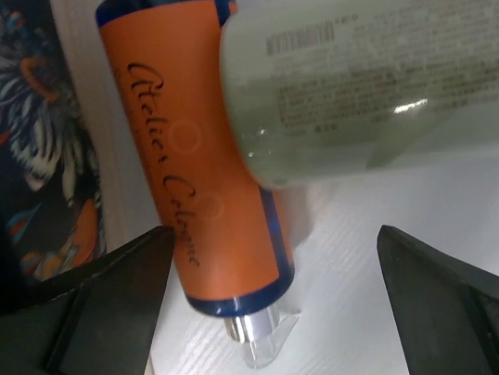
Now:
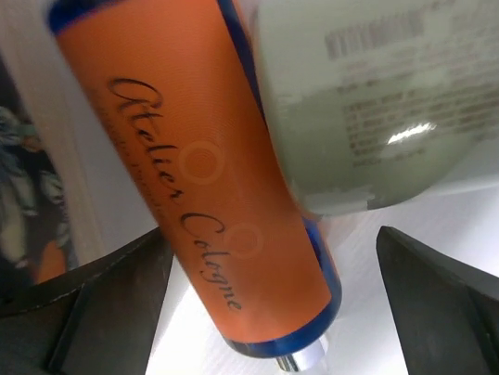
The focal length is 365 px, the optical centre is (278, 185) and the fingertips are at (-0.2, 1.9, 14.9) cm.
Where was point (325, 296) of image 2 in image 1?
[272, 270]
